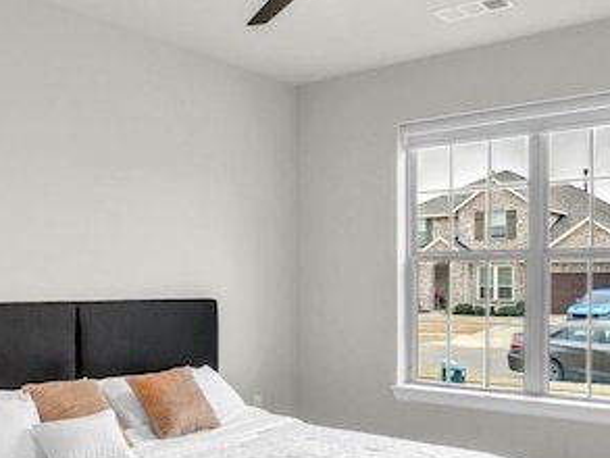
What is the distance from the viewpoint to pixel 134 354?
4.03 m

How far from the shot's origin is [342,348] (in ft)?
16.7

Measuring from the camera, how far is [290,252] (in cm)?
534

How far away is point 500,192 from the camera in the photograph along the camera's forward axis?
4.67m

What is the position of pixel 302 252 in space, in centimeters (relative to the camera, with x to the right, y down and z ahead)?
(-2, 19, 537)

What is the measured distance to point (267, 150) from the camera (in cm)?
521

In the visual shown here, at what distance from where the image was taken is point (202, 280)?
4658mm

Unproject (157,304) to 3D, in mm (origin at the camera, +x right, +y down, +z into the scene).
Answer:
(-871, 454, 4201)

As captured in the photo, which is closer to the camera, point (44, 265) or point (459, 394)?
point (44, 265)

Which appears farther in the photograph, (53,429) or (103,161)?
(103,161)

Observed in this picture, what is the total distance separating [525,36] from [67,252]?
2942mm

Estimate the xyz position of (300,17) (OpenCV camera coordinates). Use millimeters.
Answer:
(-26, -1158, 4118)

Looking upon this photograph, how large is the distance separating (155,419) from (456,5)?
2.67 meters

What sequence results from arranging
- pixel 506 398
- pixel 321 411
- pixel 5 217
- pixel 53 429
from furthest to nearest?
pixel 321 411 > pixel 506 398 > pixel 5 217 > pixel 53 429

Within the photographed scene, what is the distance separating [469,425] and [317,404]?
3.85 ft

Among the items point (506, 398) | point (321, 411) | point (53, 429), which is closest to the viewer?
point (53, 429)

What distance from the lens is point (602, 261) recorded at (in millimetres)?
4263

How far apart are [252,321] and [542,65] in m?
2.47

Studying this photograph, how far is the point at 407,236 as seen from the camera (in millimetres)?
5000

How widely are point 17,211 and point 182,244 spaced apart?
1.11m

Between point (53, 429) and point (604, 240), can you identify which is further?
point (604, 240)

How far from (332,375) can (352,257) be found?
87 centimetres

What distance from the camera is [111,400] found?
3572mm
